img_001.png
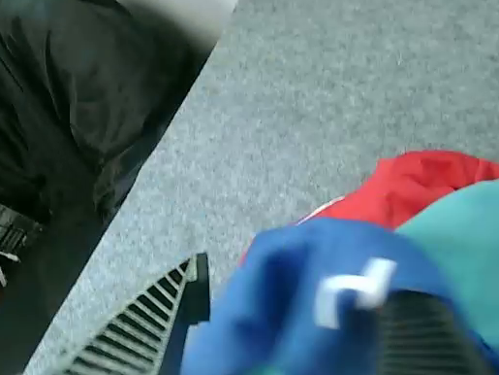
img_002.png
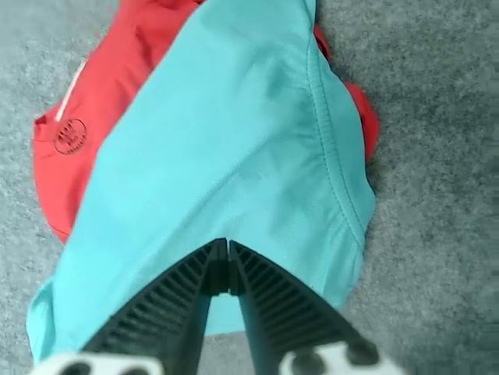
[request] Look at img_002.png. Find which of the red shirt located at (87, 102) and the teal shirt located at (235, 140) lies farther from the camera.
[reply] red shirt
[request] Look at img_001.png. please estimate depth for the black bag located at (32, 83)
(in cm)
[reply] 60.7
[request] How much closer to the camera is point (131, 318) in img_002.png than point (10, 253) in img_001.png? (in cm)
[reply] 164.2
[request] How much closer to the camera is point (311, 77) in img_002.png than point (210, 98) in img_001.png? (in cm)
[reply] 27.1
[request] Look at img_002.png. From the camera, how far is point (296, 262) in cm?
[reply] 20.3
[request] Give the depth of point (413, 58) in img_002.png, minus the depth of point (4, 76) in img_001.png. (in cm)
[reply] -39.0
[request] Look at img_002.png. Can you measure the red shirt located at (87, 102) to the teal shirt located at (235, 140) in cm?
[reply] 11.6
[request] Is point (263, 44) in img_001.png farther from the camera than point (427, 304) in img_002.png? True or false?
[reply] True.
